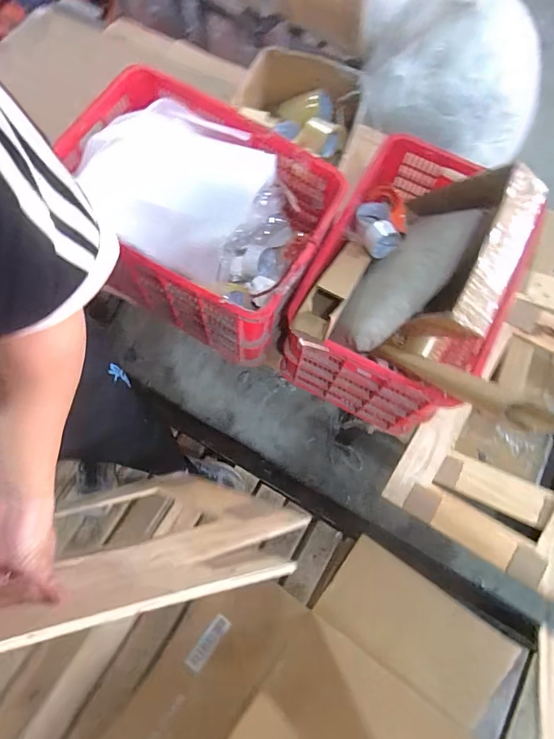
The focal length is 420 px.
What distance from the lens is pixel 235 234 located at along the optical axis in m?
0.938

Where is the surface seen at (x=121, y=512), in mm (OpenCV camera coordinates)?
(-468, 431, 1271)

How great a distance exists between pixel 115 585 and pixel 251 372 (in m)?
1.571

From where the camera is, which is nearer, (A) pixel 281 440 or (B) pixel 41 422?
(B) pixel 41 422

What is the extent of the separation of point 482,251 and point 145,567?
83.0cm

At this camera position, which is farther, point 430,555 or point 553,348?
point 430,555

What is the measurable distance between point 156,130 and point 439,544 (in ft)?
5.983

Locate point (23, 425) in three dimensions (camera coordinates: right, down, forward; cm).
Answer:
(-25.8, 5.7, 43.0)

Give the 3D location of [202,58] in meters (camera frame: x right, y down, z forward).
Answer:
(-0.275, -1.146, 1.554)

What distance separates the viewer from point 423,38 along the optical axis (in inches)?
67.18

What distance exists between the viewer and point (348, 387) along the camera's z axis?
3.516 feet

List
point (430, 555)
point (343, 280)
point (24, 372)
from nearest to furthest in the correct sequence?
point (24, 372), point (343, 280), point (430, 555)

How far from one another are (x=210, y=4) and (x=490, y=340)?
2.427m

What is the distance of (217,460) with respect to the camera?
4.472 ft

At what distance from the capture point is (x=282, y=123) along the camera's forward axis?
4.319 ft

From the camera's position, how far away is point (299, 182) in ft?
3.391

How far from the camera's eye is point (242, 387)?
2029 millimetres

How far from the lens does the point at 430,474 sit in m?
1.169

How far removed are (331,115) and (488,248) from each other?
758 millimetres

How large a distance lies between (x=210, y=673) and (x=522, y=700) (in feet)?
2.857

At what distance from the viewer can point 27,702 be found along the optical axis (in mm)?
1147

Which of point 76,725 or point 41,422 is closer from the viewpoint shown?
point 41,422

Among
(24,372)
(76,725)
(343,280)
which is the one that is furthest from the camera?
(76,725)
